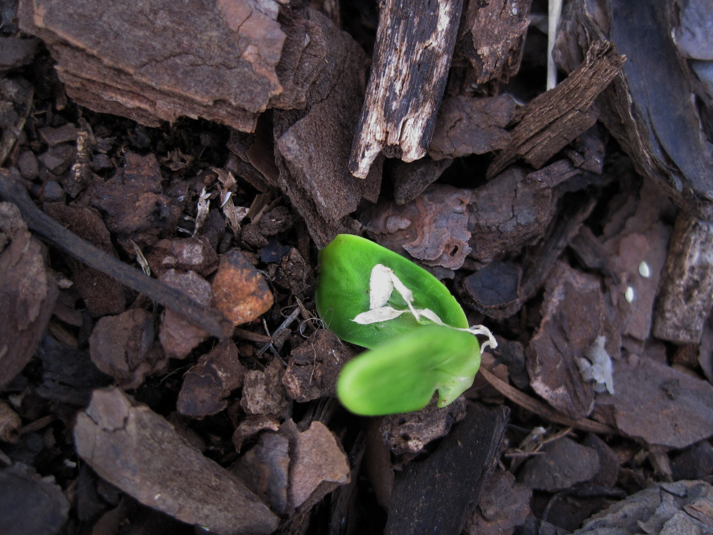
### Does the green sprout measure less than 0.99 cm from side to side? Return a boolean.
false

### From end to end, how long is the brown bark piece located at <326, 137>? Use cm.
roughly 3.5 cm

### Quick check: width of the brown bark piece located at <326, 137>? Use cm.
roughly 1.7 cm

### How much does the small pebble-like bark bit located at <177, 323> measure along its longest side? Use cm.
roughly 1.2 cm

